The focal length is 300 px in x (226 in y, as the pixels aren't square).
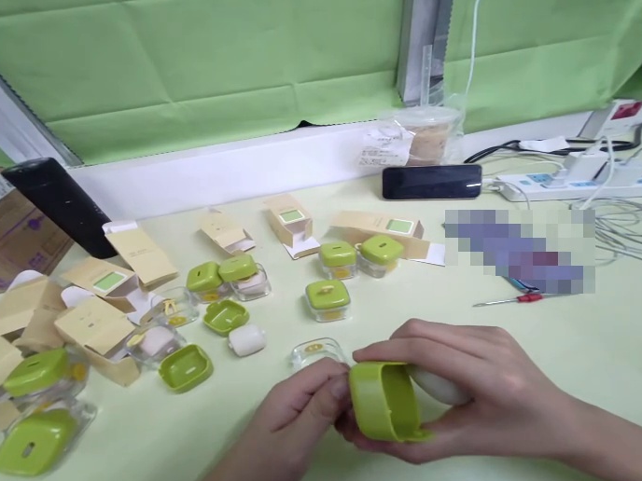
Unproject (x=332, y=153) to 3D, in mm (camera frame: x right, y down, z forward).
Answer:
(24, -242, 598)

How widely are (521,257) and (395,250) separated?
0.18 meters

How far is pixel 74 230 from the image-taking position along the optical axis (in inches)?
16.64

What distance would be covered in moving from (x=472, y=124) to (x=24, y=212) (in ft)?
2.77

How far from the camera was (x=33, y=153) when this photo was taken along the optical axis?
46.2cm

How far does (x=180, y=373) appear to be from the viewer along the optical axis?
0.33m

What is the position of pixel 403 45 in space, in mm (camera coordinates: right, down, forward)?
(156, -486, 511)

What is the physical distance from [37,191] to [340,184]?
1.654 feet

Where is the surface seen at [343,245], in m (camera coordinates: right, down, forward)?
(0.027, 0.006, 0.395)

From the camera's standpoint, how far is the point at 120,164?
0.50 m

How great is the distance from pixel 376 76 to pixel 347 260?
0.52 metres

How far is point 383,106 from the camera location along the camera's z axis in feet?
2.05

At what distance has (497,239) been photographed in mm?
447

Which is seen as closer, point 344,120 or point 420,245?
point 420,245

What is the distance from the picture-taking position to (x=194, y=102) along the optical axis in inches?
19.95

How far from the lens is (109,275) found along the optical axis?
0.39 m

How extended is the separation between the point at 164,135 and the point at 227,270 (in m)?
0.44

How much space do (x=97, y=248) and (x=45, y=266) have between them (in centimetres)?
9.6

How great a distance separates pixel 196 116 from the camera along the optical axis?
0.54 m
